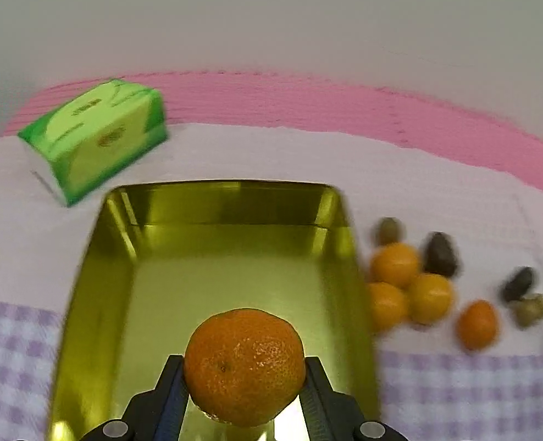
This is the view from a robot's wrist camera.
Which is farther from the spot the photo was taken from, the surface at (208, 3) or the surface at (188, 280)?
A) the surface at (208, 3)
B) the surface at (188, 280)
A) the surface at (208, 3)

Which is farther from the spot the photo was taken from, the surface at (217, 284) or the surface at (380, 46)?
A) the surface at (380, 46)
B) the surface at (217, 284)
A) the surface at (380, 46)

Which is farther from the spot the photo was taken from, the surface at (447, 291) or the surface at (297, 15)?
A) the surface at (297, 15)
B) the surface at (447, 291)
A) the surface at (297, 15)

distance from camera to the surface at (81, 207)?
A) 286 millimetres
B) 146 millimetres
A) 286 millimetres

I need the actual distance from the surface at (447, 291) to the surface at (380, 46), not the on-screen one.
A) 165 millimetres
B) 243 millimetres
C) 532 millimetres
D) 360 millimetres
D) 360 millimetres

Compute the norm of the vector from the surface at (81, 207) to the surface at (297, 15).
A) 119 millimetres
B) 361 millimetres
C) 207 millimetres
B) 361 millimetres

